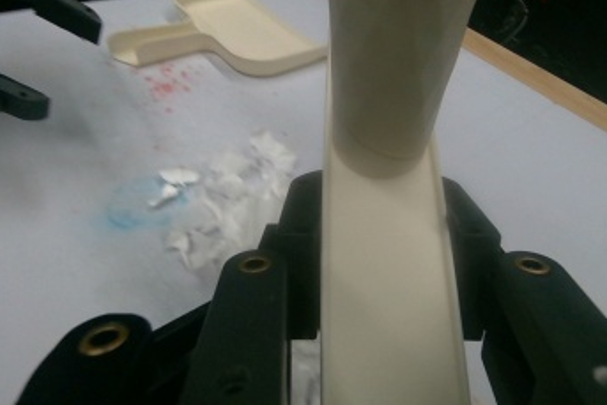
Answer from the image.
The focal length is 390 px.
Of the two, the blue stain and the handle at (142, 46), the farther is the handle.
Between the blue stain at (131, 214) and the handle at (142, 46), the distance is 7.0 inches.
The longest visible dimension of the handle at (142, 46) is 3.3 inches.
